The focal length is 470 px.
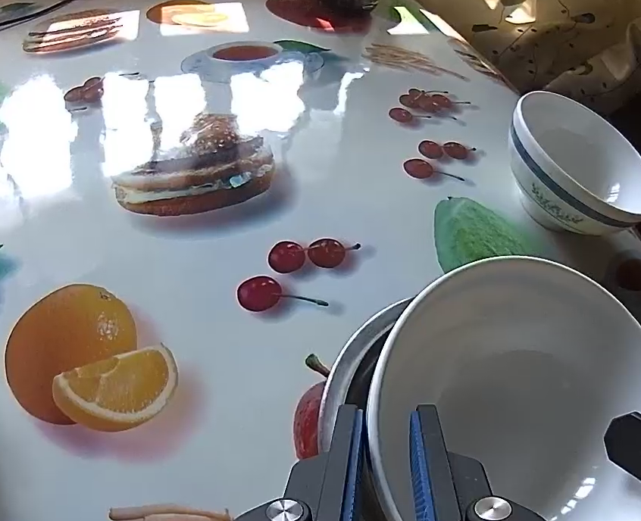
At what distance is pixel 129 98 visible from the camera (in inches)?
11.15

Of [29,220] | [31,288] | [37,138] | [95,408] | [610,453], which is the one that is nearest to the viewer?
[610,453]

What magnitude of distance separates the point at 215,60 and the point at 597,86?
1.635 feet

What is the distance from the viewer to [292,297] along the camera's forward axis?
217 millimetres

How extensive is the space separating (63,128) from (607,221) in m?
0.334

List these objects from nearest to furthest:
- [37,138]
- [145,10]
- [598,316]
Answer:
[598,316] < [37,138] < [145,10]

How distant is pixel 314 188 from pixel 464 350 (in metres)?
0.146

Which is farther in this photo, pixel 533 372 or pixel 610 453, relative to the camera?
pixel 533 372

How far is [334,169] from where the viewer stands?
275mm

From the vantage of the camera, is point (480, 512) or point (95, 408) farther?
point (95, 408)

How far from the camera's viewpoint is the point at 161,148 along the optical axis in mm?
259

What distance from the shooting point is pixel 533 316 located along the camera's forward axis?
15.0 centimetres

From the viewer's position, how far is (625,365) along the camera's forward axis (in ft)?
0.456

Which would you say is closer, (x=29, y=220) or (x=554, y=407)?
(x=554, y=407)

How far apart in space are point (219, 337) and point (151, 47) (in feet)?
0.840

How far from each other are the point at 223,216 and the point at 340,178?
2.93 inches

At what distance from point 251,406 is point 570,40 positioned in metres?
0.646

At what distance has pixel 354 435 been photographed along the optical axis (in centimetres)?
10.3

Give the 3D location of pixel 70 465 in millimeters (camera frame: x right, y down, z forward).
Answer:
(-101, 76, 152)

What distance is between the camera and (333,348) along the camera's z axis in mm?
205

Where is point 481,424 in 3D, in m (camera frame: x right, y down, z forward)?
(0.054, 0.056, 0.145)

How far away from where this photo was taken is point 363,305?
22.2 centimetres

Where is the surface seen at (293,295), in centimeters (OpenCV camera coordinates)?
(-1.3, 1.6, 21.8)
